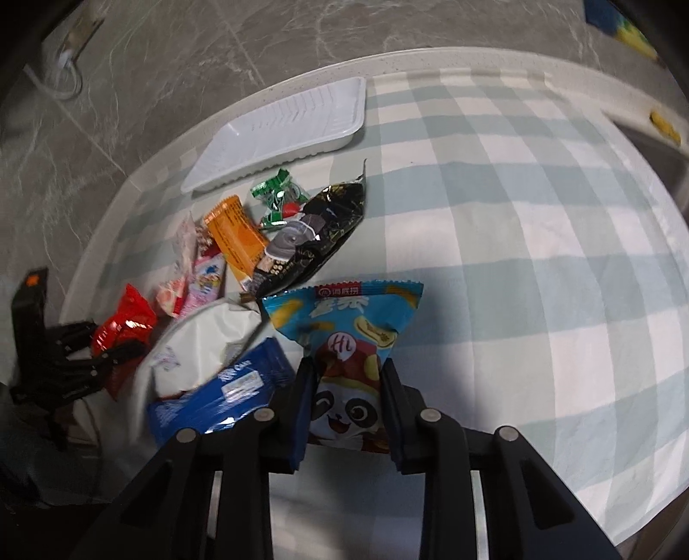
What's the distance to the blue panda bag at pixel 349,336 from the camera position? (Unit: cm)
10.8 cm
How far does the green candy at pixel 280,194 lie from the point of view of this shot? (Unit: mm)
222 mm
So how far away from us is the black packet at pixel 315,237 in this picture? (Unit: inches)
7.3 in
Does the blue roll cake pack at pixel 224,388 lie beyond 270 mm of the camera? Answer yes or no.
no
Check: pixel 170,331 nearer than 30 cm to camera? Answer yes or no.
yes
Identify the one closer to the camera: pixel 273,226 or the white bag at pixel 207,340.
the white bag at pixel 207,340
